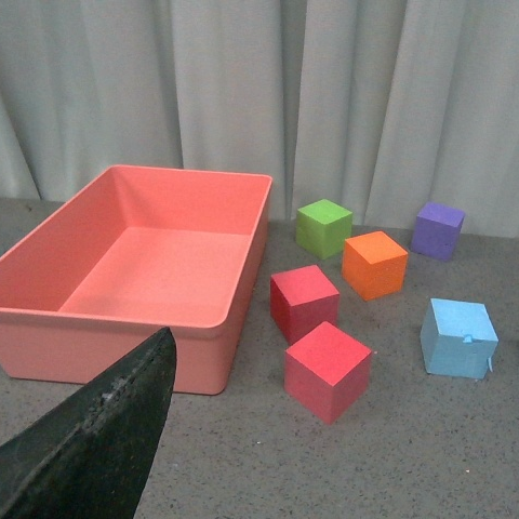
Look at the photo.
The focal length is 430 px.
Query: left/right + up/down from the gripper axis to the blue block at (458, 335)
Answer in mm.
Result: 136 millimetres right, 209 millimetres down
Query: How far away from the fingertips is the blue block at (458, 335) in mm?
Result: 359 millimetres
